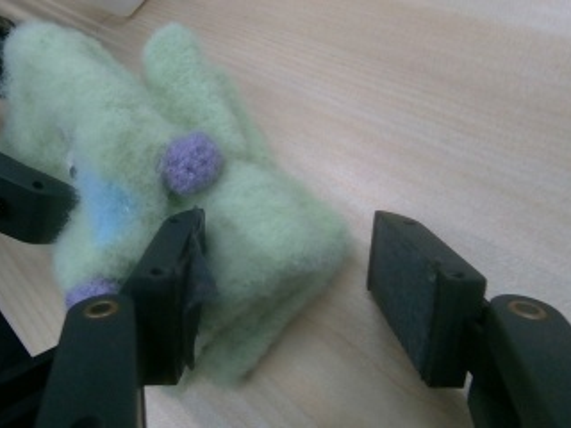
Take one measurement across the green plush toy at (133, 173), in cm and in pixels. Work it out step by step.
True span ≈ 13.3 cm
Edge pixels: (16, 28), (270, 344)
Apparent span = sqrt((270 - 16)^2 + (344 - 28)^2) = 405 px
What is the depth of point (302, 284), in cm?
10.8
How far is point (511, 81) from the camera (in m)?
0.119
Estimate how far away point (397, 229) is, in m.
0.083
